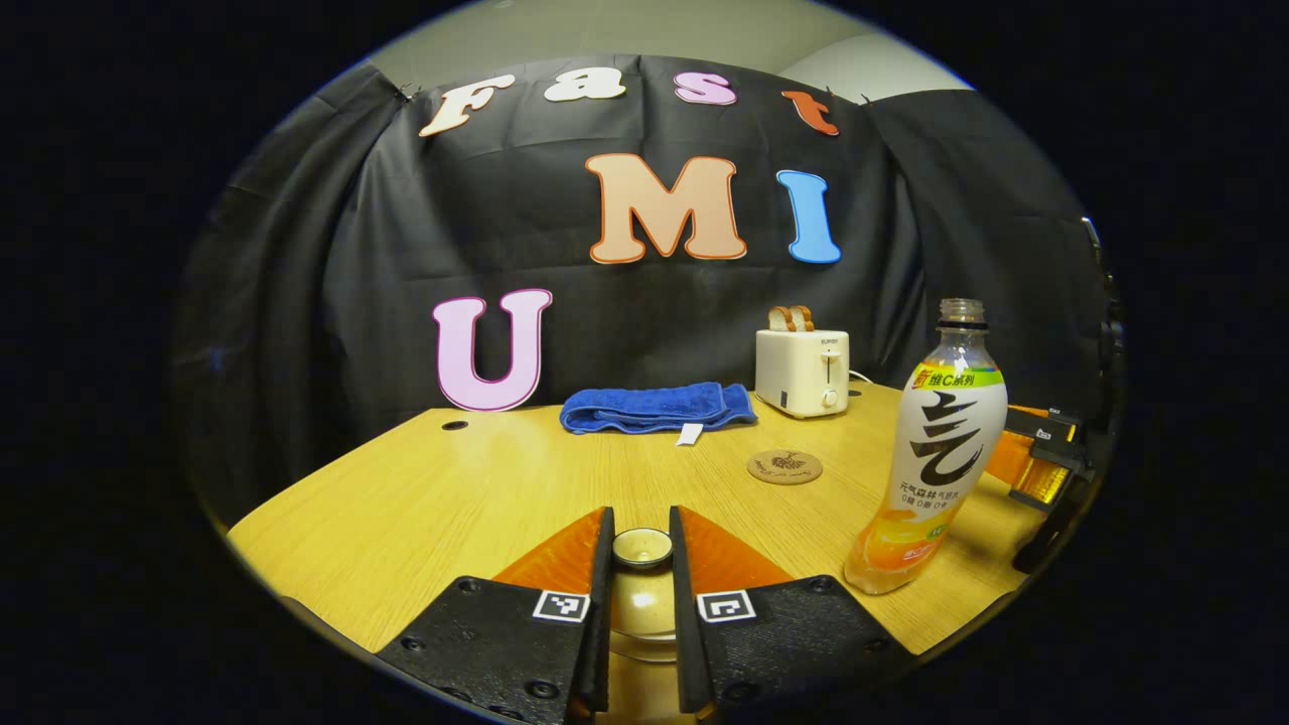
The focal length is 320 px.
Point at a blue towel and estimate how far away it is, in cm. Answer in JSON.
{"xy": [637, 411], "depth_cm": 53.2}
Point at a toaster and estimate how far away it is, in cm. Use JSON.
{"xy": [803, 358], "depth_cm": 47.3}
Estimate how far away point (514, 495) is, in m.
0.288
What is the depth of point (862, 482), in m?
0.255
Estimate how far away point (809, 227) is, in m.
0.658
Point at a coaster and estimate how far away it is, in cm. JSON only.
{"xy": [780, 466], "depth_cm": 32.3}
